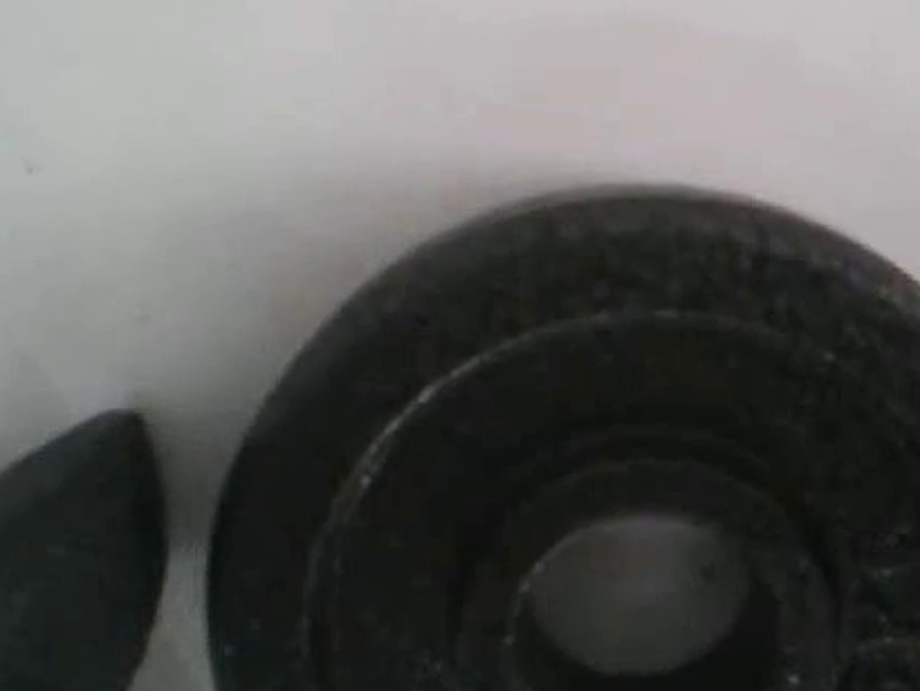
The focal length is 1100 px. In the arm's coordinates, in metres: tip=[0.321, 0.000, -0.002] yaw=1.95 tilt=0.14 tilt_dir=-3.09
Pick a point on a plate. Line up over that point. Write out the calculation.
Plate: pixel (642, 541)
Spot straight below the gripper: (611, 492)
Offset right in the picture ≈ 0.004 m
Offset up in the picture ≈ -0.007 m
Picture right, in the arm's axes = (cos(yaw), sin(yaw)) = (cos(1.95), sin(1.95)) = (-0.370, 0.929)
Picture up, in the arm's axes = (-sin(yaw), cos(yaw)) = (-0.929, -0.370)
Move = offset right × picture right + offset up × picture up = 0.004 × (-0.370, 0.929) + (-0.007) × (-0.929, -0.370) = (0.005, 0.006) m
New position = tip + move = (0.321, 0.000) + (0.005, 0.006) = (0.326, 0.006) m
Length of the move = √(0.005² + 0.006²) = 0.008 m
Lined up before moving (within 0.02 m)? 0.008 < 0.02, so yes
